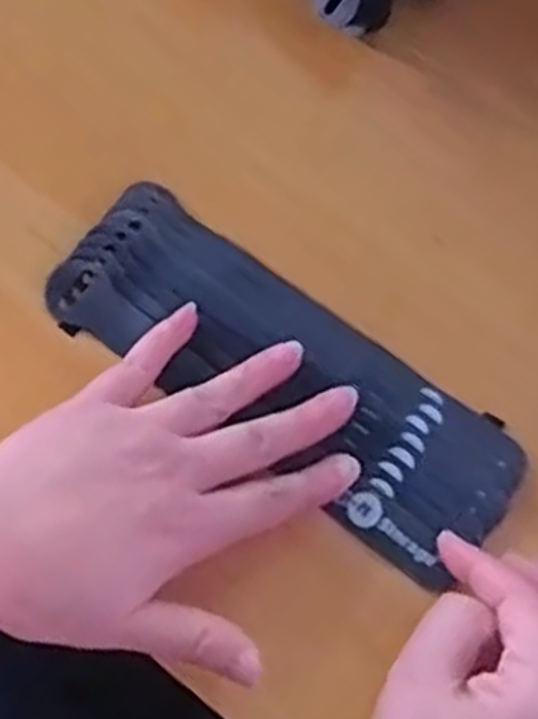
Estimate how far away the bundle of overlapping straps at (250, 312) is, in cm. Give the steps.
Edge pixels: (85, 235), (494, 528)
Physical size ≈ 21.0 cm
Size in the image = √((494 - 85)² + (528 - 235)²) = 503 px
Focal length ≈ 900 px
Depth = focal length × physical size / size in the image = 900 × 21.0 / 503 = 37.6 cm
